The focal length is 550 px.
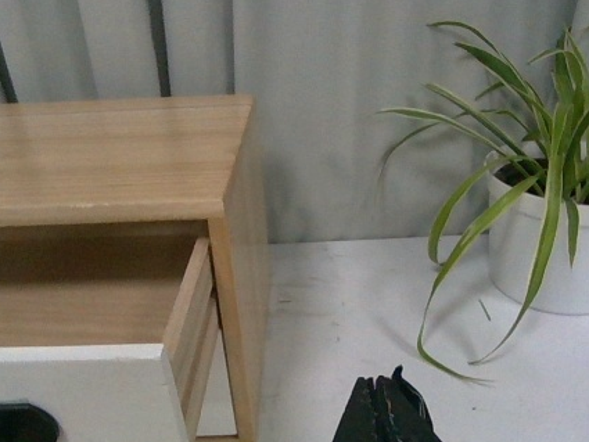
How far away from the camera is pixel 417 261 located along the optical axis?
65.5 centimetres

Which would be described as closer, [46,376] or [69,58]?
[46,376]

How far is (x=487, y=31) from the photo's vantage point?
58.3cm

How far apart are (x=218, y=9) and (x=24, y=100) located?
22.7 centimetres

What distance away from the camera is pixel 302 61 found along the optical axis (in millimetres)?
589

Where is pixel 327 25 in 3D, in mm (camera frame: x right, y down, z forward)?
(34, -197, 573)

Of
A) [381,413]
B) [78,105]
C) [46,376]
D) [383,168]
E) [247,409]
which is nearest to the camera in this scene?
[381,413]

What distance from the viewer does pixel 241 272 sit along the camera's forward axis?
1.233ft

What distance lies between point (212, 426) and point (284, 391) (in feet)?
0.288

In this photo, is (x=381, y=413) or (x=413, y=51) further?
(x=413, y=51)

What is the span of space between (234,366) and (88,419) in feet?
0.493

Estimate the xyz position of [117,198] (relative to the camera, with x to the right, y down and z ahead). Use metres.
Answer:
(-0.103, -0.013, 0.324)

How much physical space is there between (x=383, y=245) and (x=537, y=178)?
222 millimetres

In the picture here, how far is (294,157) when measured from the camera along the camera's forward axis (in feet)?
2.113

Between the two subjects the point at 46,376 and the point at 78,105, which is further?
the point at 78,105

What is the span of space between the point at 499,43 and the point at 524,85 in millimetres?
67

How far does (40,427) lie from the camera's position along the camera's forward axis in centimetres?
22.9

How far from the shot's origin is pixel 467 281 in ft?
2.000

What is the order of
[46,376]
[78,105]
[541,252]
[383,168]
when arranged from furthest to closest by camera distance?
1. [383,168]
2. [78,105]
3. [541,252]
4. [46,376]

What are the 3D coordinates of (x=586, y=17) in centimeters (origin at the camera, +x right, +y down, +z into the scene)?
(29.1, -20.3, 55.6)

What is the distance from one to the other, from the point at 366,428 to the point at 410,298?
521 millimetres

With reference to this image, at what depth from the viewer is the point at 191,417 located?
0.862 feet

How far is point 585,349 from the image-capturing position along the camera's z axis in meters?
0.500
